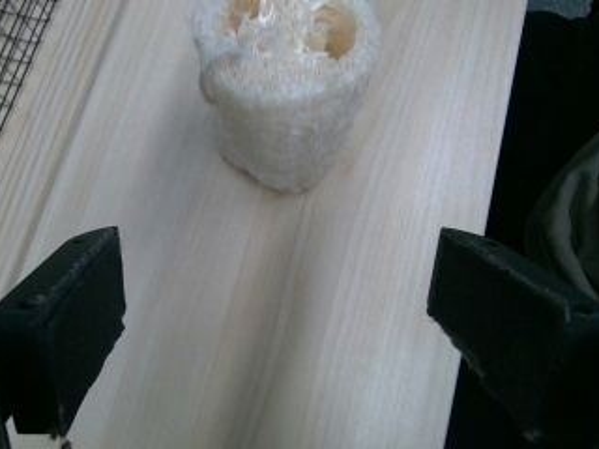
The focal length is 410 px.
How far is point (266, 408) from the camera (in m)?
0.180
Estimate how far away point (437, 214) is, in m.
0.192
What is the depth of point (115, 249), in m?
0.093
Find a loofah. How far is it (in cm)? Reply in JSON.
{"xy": [287, 51], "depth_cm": 12.4}
